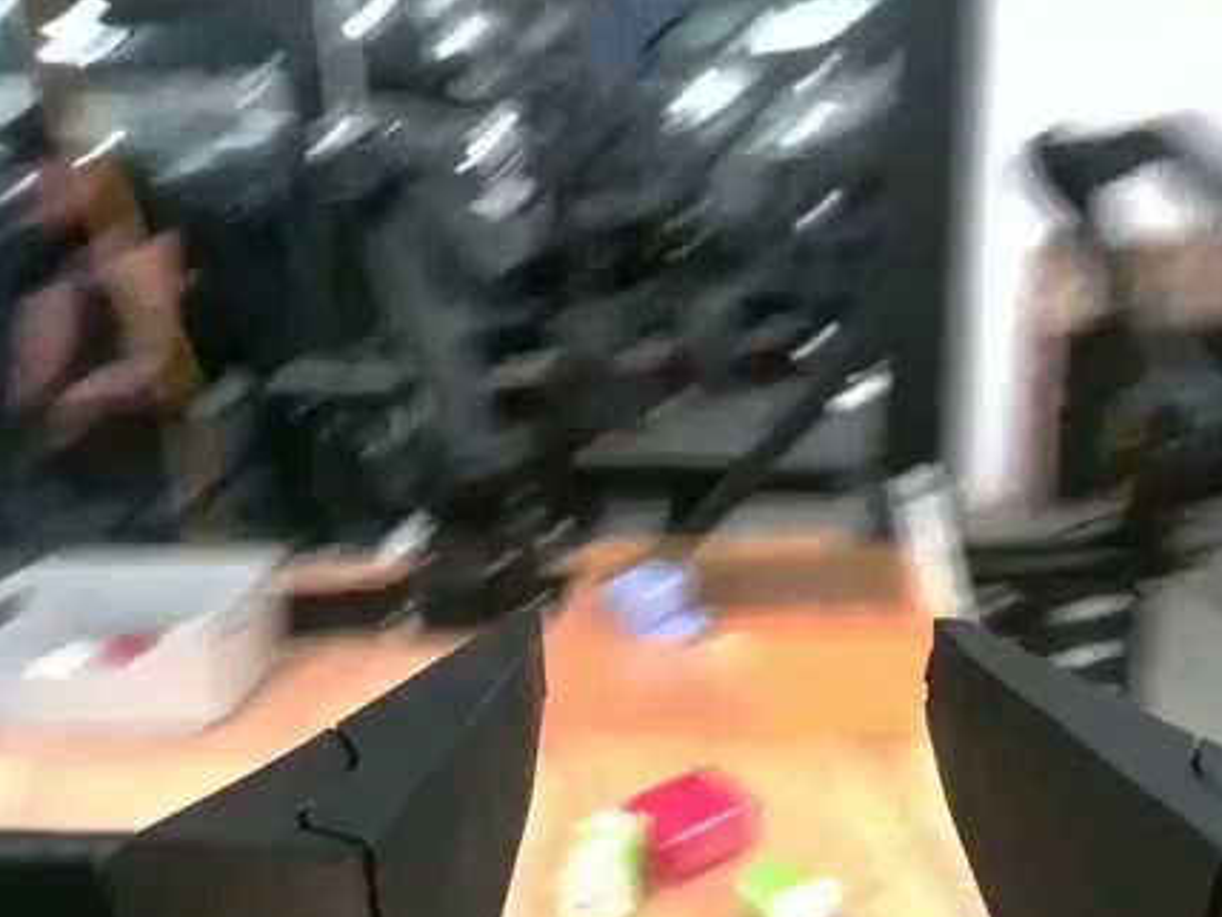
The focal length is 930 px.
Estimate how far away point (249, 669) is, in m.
0.670
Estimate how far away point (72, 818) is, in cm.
53.5
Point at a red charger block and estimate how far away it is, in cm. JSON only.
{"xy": [698, 809], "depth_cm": 48.2}
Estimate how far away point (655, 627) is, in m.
0.690
